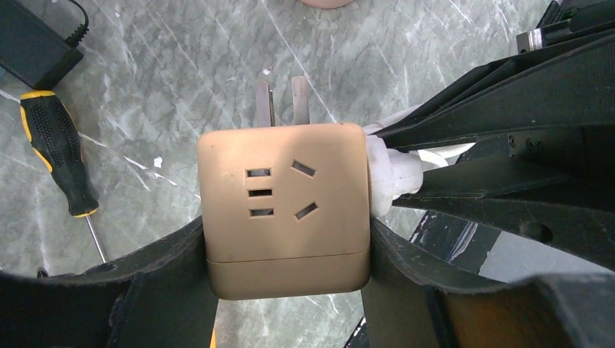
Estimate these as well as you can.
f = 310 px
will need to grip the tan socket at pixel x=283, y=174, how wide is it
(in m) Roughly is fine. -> around 0.05 metres
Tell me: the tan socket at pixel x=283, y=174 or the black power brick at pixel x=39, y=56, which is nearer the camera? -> the tan socket
